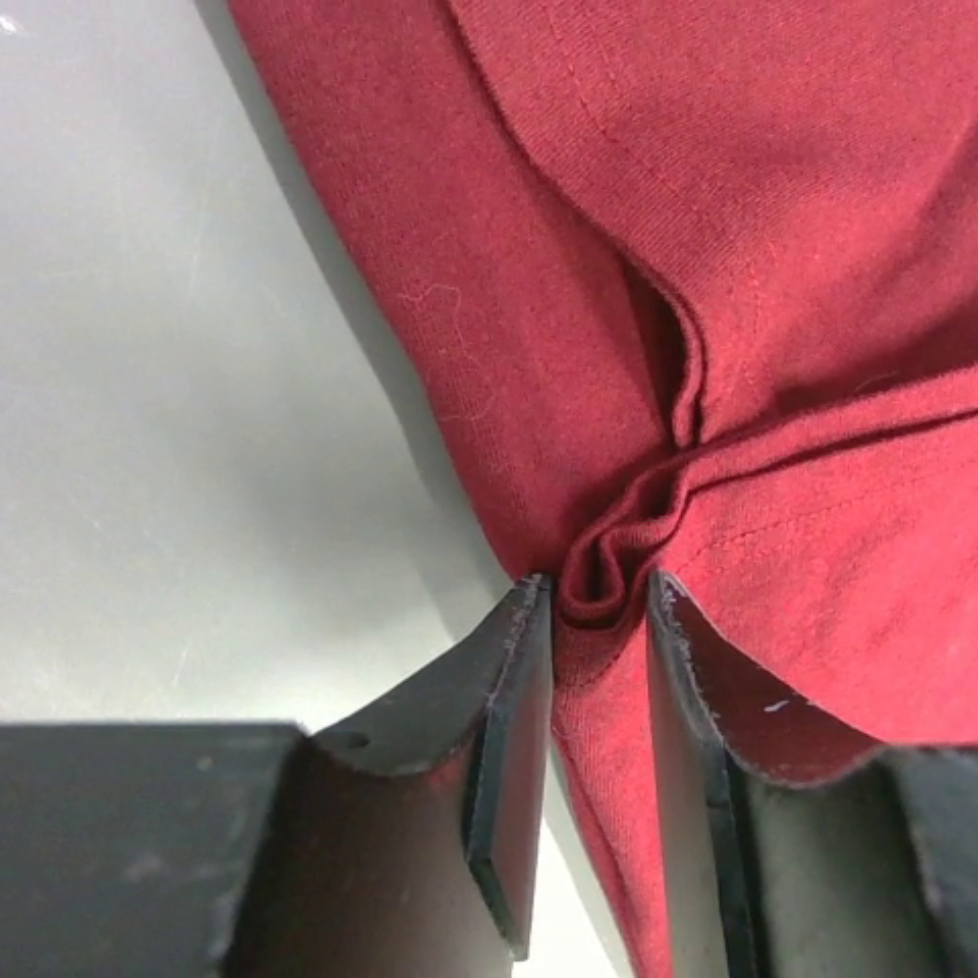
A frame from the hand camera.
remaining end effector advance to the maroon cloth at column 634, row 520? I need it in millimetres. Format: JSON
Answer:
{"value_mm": 11}
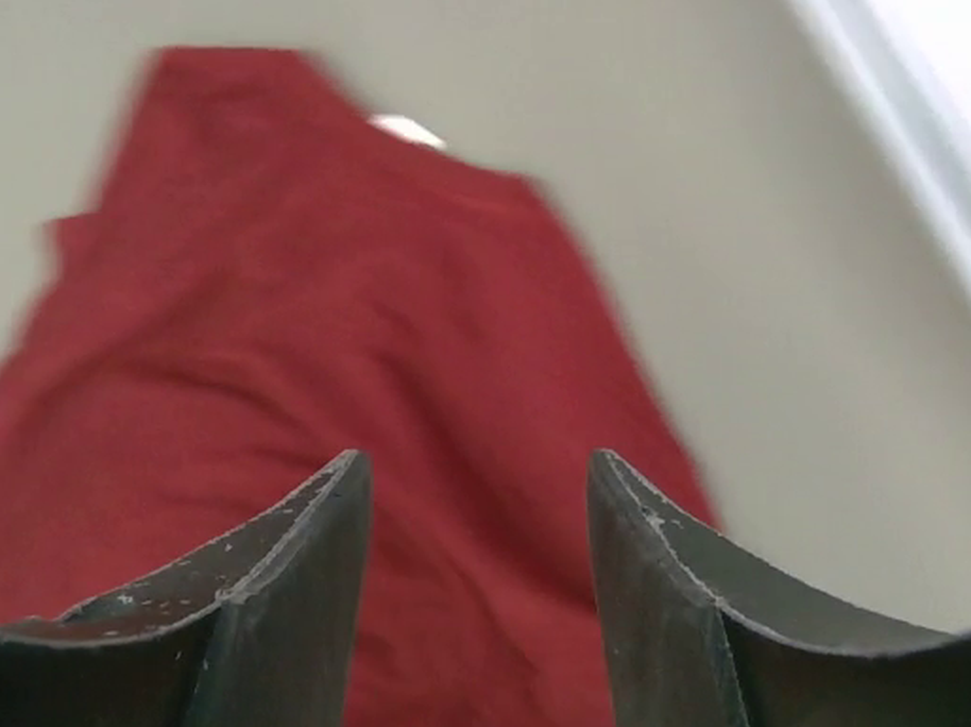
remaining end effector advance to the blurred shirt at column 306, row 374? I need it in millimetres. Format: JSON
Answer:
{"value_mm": 157}
